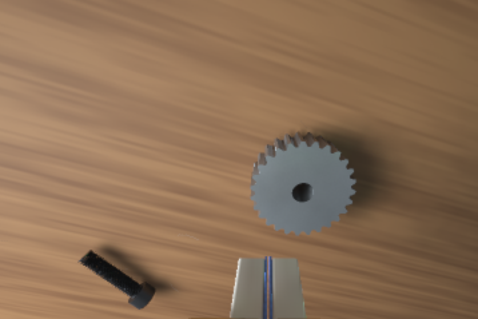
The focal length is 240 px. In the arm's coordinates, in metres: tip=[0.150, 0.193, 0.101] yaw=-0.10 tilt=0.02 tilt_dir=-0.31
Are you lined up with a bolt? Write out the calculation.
Bolt: at (119, 279)
Going straight down, the gripper lands at: (266, 207)
Offset right in the picture ≈ -0.096 m
Offset up in the picture ≈ -0.048 m
Picture right, in the arm's axes = (cos(yaw), sin(yaw)) = (cos(-0.10), sin(-0.10)) = (0.995, -0.100)
Picture up, in the arm's axes = (-sin(yaw), cos(yaw)) = (0.100, 0.995)
Move = offset right × picture right + offset up × picture up = -0.096 × (0.995, -0.100) + (-0.048) × (0.100, 0.995) = (-0.100, -0.038) m
New position = tip + move = (0.150, 0.193) + (-0.100, -0.038) = (0.050, 0.155) m
Length of the move = √((-0.100)² + (-0.038)²) = 0.107 m
Lined up (within 0.02 m)? 0.107 ≥ 0.02, so no
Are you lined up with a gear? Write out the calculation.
Gear: at (294, 171)
Going straight down, the gripper lands at: (266, 207)
Offset right in the picture ≈ 0.013 m
Offset up in the picture ≈ 0.031 m
Picture right, in the arm's axes = (cos(yaw), sin(yaw)) = (cos(-0.10), sin(-0.10)) = (0.995, -0.100)
Picture up, in the arm's axes = (-sin(yaw), cos(yaw)) = (0.100, 0.995)
Move = offset right × picture right + offset up × picture up = 0.013 × (0.995, -0.100) + 0.031 × (0.100, 0.995) = (0.016, 0.030) m
New position = tip + move = (0.150, 0.193) + (0.016, 0.030) = (0.166, 0.223) m
Length of the move = √(0.016² + 0.030²) = 0.034 m
Lined up (within 0.02 m)? 0.034 ≥ 0.02, so no
